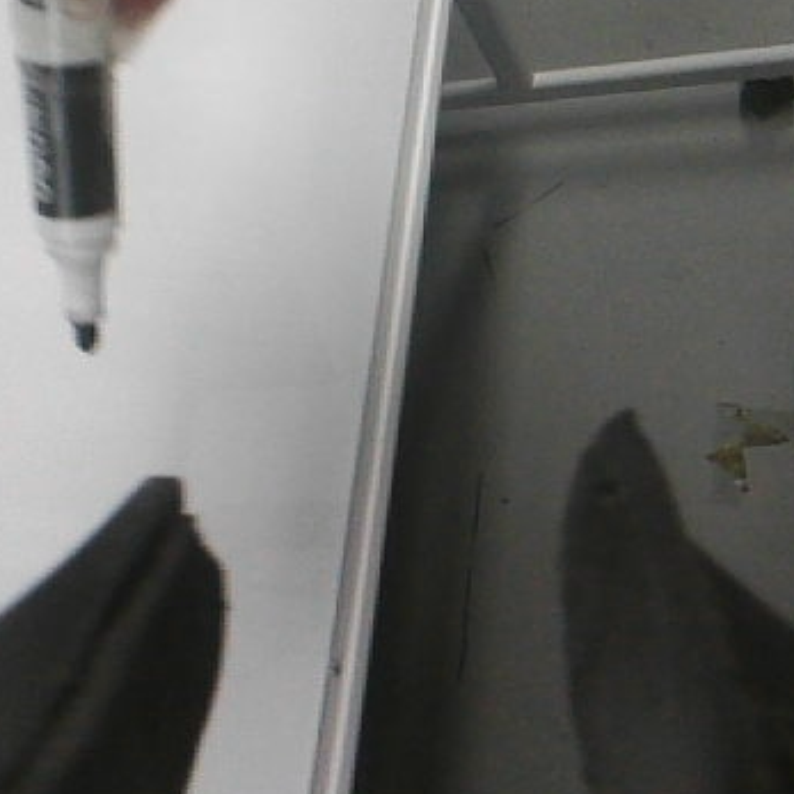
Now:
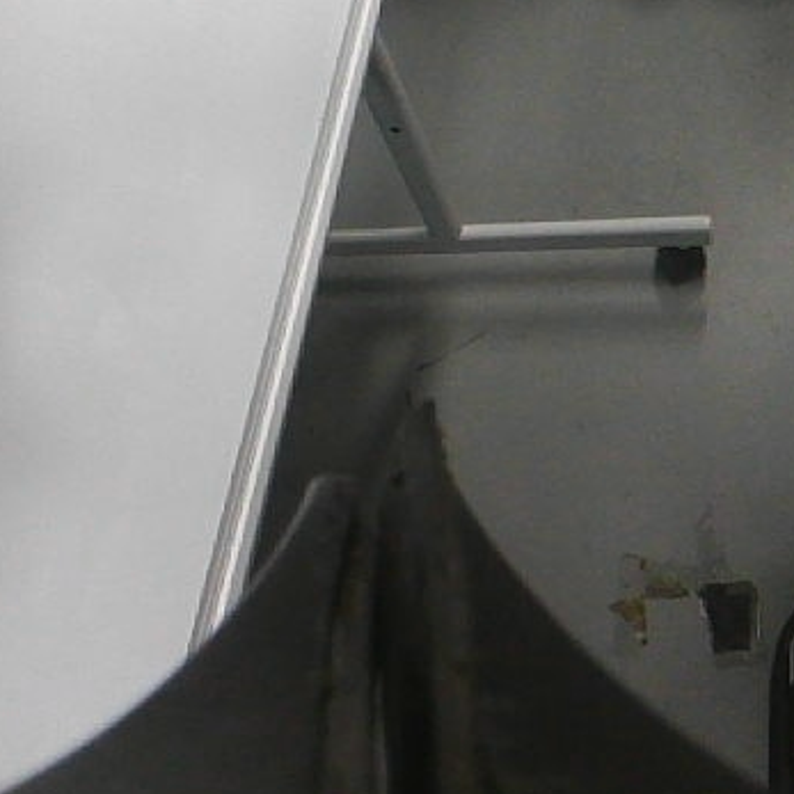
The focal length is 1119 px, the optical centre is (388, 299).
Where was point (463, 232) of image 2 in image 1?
[535, 80]
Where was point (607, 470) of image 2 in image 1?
[698, 319]
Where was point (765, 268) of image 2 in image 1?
out of view
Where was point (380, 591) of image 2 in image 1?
on the gripper
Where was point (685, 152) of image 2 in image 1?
out of view
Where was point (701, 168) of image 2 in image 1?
out of view
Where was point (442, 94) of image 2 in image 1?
out of view
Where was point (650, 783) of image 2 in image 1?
on the gripper
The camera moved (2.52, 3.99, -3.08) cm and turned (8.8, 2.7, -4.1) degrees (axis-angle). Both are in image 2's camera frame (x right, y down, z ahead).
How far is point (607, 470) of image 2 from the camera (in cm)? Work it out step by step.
Match in image 1: (698, 319)
Lens distortion: small
Corrected for the turn = (698, 319) rotated by (-8.8, -2.7, 4.1) degrees = (638, 512)
Shift in y = 512 - 470 = 42 px
Pixels from centre = 512 - 299 = 213 px
Depth = (focal length * move down - pixels from centre * move ahead) / shift = (1119 * 3.99 - 213 * (-3.08)) / 42 = (4464.81 - (-656.04)) / 42 = 5120.85 / 42 = 121.9 cm
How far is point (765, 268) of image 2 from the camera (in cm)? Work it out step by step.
Match in image 1: out of view, so can't triangulate
Estimated depth ~ 127.8 cm
